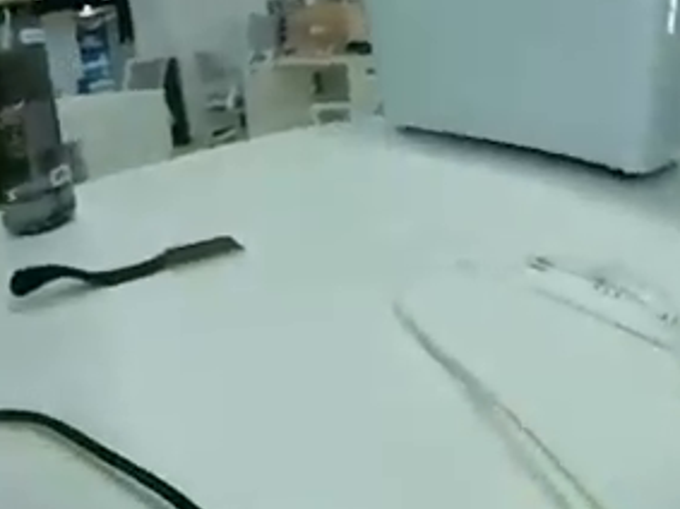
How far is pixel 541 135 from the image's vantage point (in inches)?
20.29

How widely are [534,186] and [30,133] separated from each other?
43.2cm

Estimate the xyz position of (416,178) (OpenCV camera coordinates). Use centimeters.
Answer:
(7.0, -6.8, 45.1)

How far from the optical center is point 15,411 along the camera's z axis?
0.538ft

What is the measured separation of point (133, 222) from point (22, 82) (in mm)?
153

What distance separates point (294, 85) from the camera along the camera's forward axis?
3.616 meters

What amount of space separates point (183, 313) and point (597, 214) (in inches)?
12.25

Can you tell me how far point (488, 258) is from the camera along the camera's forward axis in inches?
11.42

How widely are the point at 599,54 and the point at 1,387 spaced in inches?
21.15

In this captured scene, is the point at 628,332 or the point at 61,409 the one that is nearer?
the point at 61,409

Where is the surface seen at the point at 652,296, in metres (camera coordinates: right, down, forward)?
(0.175, 0.017, 0.242)

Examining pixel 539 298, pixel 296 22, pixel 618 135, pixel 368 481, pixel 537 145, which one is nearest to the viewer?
pixel 368 481

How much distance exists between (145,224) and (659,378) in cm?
35.6

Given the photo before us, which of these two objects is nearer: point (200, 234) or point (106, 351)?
point (106, 351)

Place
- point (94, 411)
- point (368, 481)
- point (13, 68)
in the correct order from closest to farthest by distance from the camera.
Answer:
point (368, 481)
point (94, 411)
point (13, 68)

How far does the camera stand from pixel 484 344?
209 mm

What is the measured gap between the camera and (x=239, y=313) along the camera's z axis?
0.793 ft

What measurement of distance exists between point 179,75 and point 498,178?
14.765 ft

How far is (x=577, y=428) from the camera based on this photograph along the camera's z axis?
0.523 ft

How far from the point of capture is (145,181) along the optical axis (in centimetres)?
51.7

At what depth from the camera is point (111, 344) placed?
0.714ft

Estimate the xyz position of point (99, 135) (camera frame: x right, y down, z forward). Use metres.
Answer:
(-0.921, -0.494, 1.807)

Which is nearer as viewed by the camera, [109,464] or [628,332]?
[109,464]
